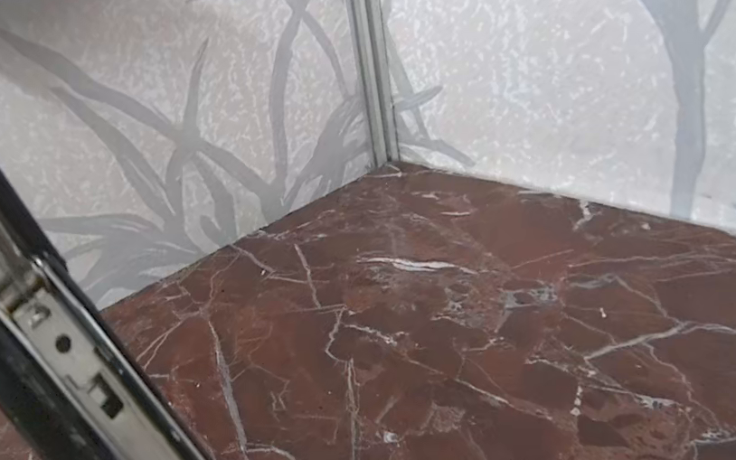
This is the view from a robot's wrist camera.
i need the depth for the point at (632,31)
approximately 25.5 inches

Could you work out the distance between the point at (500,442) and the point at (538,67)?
approximately 17.1 inches

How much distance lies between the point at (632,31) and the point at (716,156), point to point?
approximately 5.1 inches

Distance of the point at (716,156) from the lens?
approximately 25.1 inches

